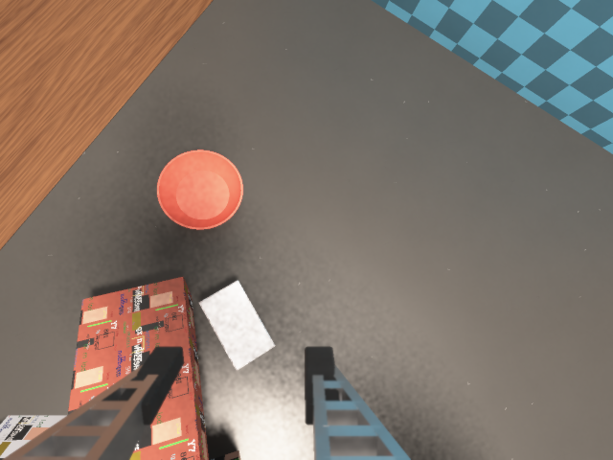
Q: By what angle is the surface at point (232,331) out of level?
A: 0°
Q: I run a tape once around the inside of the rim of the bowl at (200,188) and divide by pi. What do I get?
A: 3.3 inches
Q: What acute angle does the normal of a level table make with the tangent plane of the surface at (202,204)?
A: 90°
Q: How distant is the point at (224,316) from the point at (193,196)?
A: 5.4 inches
